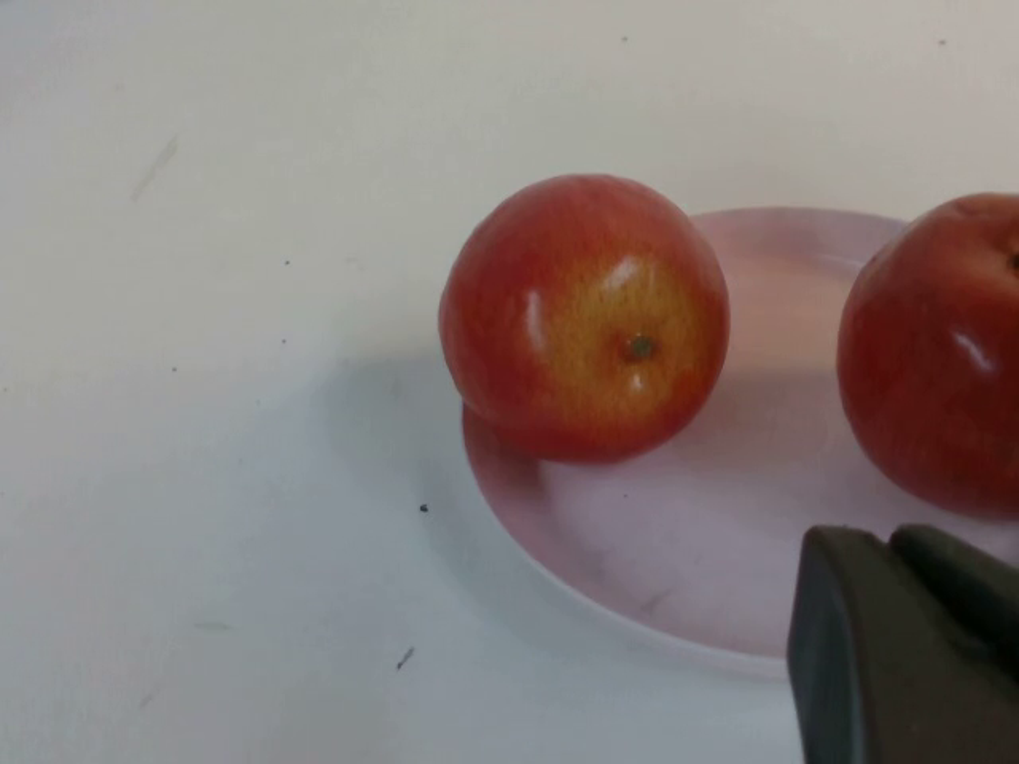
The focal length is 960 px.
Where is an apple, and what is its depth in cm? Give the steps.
Pixel: (585, 306)
Edges: (440, 318), (728, 318)
Apparent size = 728 − 440 = 288 px
Physical size ≈ 7.3 cm
Distance = focal length × physical size / apparent size = 960 × 7.3 / 288 = 24.3 cm
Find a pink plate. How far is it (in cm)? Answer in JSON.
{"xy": [680, 537], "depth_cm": 26.9}
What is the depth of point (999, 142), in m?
0.391
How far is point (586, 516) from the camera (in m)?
0.278
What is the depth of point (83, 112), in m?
0.536
